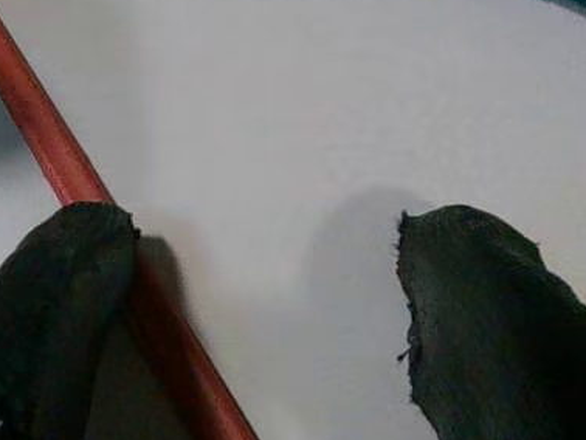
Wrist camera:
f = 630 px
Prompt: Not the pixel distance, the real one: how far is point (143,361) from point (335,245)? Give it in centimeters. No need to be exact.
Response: roughly 4 centimeters

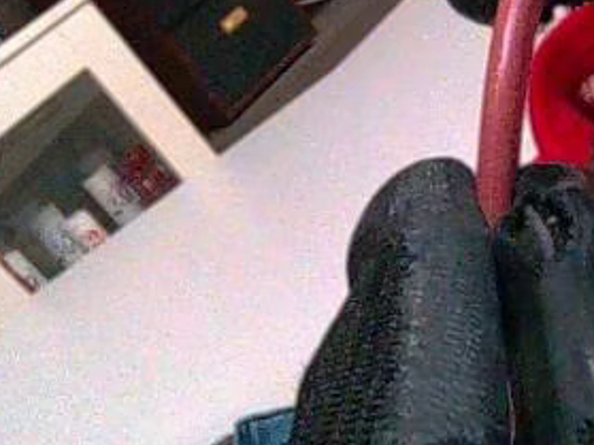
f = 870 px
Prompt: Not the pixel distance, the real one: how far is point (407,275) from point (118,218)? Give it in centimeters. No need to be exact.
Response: roughly 115 centimeters

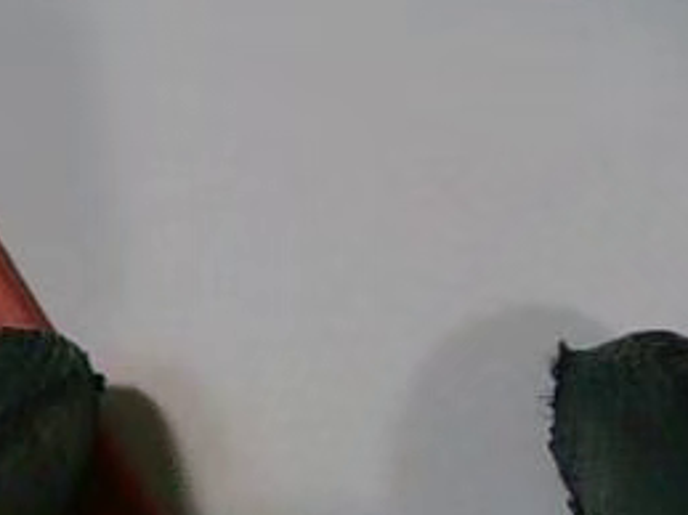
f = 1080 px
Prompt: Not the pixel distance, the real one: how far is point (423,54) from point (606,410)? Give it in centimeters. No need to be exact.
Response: roughly 6 centimeters

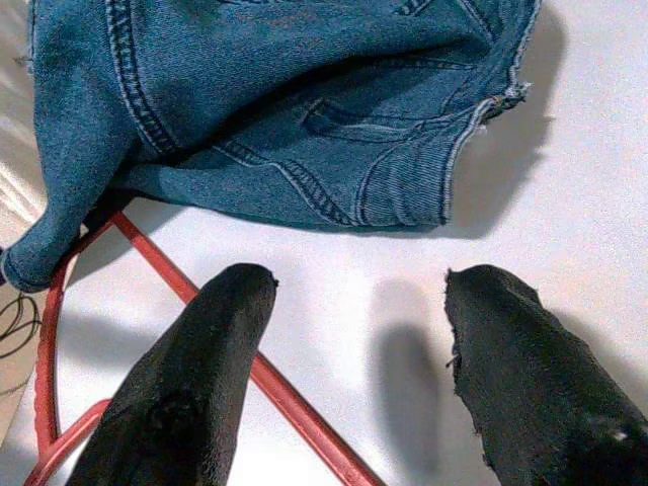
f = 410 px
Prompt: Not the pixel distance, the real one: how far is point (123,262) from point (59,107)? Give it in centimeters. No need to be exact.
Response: roughly 8 centimeters

